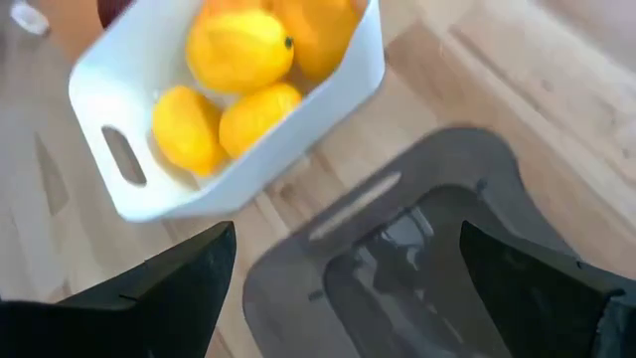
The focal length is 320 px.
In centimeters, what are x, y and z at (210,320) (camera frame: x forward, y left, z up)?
(8.7, 3.2, -3.8)

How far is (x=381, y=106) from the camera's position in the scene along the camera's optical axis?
0.761ft

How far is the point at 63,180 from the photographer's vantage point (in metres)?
0.339

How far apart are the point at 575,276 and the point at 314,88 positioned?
0.182m

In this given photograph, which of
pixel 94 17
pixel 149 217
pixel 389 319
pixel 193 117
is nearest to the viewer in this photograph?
pixel 149 217

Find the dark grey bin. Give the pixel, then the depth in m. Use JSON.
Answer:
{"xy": [397, 260], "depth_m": 0.212}

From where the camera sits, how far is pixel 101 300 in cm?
5.8

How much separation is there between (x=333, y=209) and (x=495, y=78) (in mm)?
146

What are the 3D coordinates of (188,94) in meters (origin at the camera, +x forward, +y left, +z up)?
(0.236, 0.101, 0.062)

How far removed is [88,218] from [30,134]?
0.151 metres

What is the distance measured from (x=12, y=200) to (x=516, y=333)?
494mm

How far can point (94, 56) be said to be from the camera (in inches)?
8.92

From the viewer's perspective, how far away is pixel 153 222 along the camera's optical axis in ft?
0.944

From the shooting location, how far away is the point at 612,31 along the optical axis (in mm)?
191

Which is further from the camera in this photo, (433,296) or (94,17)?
(94,17)

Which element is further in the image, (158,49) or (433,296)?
(158,49)

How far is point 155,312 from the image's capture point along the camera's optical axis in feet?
0.209

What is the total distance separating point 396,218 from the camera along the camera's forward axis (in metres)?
0.216
